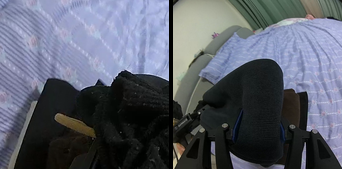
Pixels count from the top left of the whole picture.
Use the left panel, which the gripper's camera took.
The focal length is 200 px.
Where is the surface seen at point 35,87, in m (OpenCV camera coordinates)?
(-0.080, 0.005, 0.312)

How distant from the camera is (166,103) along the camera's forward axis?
0.100 metres

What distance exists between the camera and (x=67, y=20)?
1.206ft

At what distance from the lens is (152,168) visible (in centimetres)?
7.8

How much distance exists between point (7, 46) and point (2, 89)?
0.070 metres

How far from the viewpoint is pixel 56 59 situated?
1.117ft

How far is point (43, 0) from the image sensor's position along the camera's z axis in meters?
0.352

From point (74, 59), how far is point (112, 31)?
13.8 centimetres

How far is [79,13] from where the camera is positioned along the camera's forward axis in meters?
0.388

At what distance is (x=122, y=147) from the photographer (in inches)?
3.61

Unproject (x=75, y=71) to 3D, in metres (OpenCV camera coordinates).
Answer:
(-0.017, -0.023, 0.354)

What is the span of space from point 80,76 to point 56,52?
6.1cm

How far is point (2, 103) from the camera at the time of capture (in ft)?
0.923

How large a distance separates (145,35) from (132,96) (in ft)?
1.639

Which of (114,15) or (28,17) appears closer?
(28,17)

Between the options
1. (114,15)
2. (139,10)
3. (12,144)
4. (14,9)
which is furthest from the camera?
(139,10)

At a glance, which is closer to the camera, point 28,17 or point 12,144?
point 12,144
